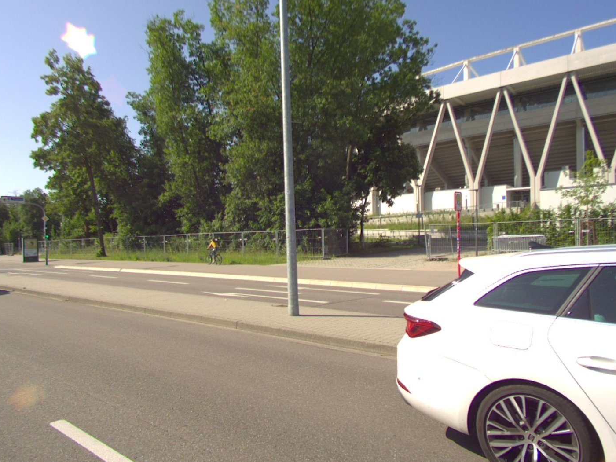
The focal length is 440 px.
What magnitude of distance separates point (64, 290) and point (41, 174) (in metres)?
37.5

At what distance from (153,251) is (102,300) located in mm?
27356

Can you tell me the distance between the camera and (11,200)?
35676 millimetres

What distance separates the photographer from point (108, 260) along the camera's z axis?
130ft

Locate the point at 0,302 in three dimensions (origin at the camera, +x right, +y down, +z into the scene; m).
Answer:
(-8.71, 1.98, 12.06)

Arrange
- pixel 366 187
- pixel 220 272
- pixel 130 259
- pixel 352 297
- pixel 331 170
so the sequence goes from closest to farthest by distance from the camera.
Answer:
pixel 352 297
pixel 220 272
pixel 331 170
pixel 130 259
pixel 366 187

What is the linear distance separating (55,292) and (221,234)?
22.7 m

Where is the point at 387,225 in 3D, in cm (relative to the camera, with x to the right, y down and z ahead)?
(1184, -78, 6589)

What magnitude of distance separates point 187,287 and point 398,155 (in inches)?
1219

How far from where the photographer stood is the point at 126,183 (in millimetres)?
47219

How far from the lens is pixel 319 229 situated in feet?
105

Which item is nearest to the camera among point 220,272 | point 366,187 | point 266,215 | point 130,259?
point 220,272

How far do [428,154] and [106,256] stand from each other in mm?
48808

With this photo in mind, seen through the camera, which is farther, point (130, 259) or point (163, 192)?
point (163, 192)

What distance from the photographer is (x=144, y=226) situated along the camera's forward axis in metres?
46.1

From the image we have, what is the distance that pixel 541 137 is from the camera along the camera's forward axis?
69594mm

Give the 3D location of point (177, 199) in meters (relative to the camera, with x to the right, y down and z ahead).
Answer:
(-13.71, -3.17, 45.73)

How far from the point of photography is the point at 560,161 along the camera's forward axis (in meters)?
72.9

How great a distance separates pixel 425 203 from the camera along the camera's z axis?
71.3 metres

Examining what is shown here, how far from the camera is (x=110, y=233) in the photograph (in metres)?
56.3

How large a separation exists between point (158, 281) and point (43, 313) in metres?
10.2

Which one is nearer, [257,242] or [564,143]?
[257,242]
